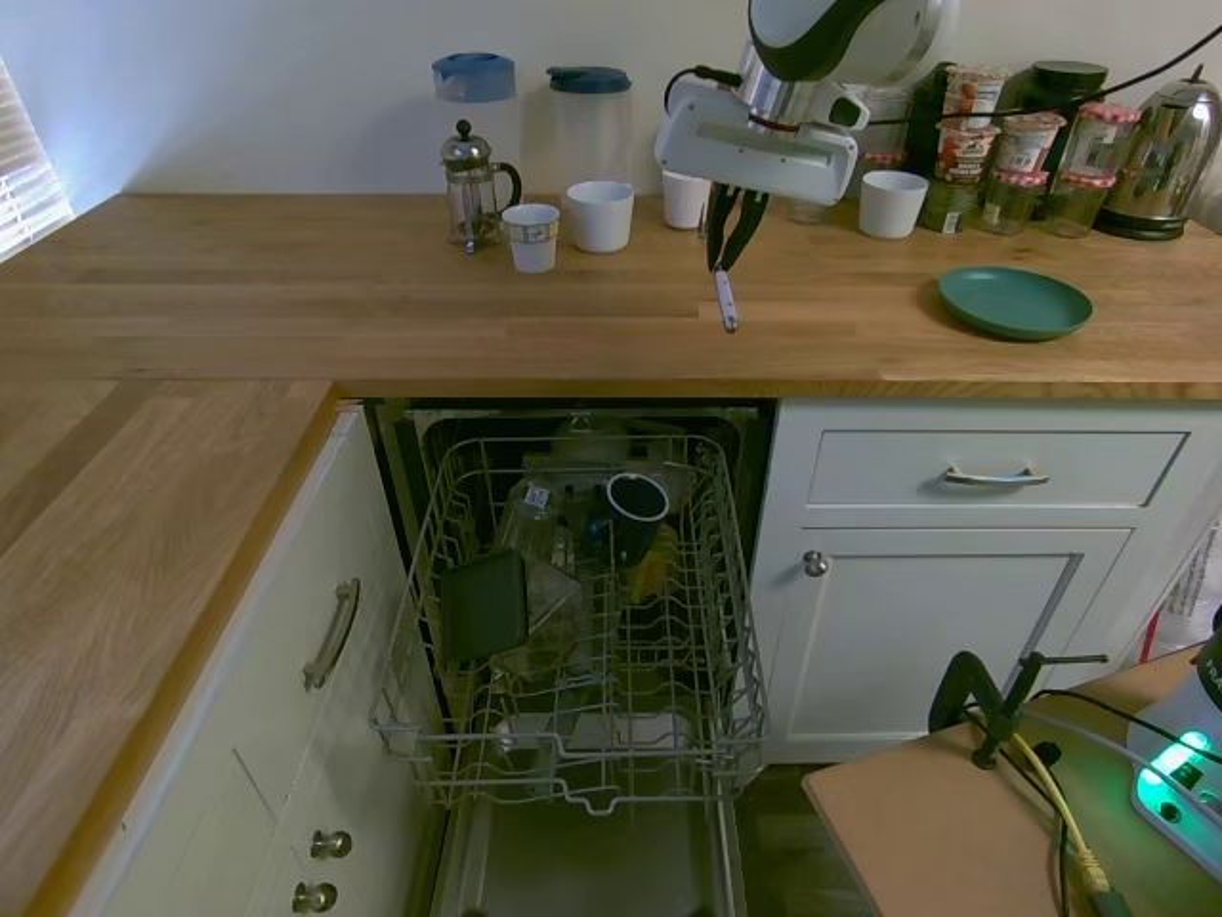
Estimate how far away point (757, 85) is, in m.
0.692
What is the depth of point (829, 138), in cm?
73.1
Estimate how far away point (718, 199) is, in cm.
78.3
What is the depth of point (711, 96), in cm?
71.0
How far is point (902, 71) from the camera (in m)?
0.612
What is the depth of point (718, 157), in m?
0.743
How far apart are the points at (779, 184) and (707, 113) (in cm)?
10.6
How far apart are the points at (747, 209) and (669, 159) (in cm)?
10.3
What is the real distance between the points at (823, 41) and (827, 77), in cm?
4.8
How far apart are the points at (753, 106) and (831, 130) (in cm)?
8.5
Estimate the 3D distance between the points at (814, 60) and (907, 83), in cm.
12.8
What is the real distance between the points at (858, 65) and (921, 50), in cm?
6.0
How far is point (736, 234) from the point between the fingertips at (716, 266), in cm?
4.6
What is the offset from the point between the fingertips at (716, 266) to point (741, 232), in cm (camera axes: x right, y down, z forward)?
2.1, -2.8, -3.5
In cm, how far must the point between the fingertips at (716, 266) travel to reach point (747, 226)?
5.7
